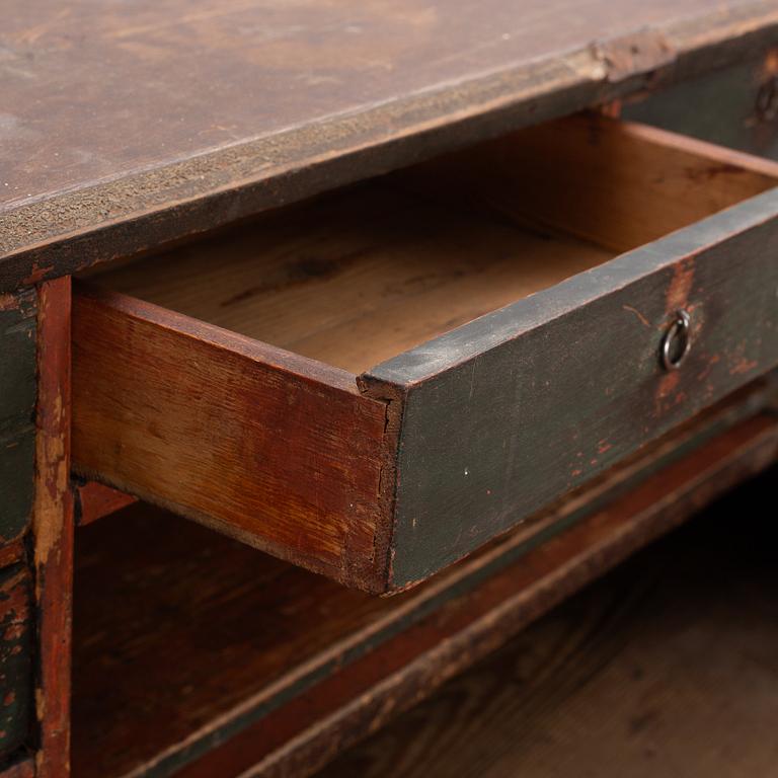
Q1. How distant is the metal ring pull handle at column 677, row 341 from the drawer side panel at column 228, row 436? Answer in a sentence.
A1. It's about 10 inches.

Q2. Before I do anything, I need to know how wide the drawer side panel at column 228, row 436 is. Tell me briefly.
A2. Close to 4 inches.

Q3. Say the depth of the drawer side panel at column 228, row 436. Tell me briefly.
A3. 41 inches or so.

